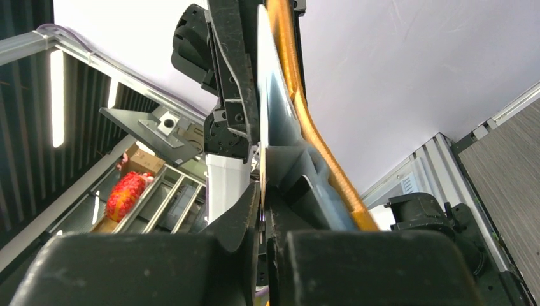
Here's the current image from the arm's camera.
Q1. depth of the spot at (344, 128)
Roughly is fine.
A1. Estimated at 68 cm.

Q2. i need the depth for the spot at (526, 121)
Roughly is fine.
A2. Depth: 45 cm.

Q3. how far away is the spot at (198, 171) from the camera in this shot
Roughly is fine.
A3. Somewhere near 431 cm.

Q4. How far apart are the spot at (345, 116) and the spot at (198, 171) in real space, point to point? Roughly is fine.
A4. 387 cm

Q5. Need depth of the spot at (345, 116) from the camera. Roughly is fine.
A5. About 66 cm.

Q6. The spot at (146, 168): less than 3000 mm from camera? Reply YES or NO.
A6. NO

